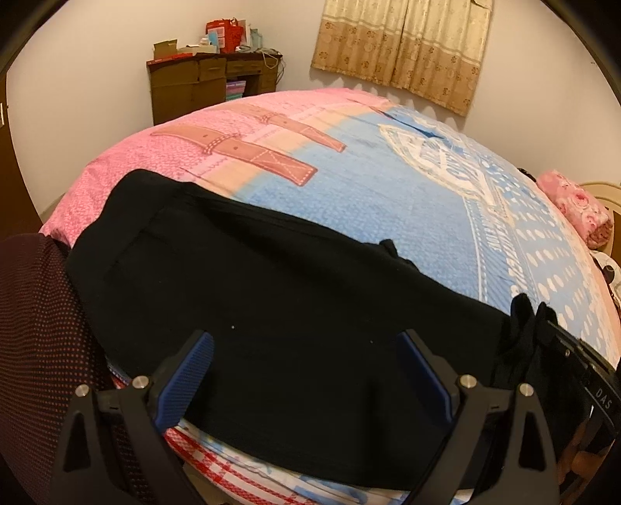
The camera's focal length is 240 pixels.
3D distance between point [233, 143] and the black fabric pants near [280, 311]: 9.5 inches
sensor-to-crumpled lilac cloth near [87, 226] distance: no crumpled lilac cloth visible
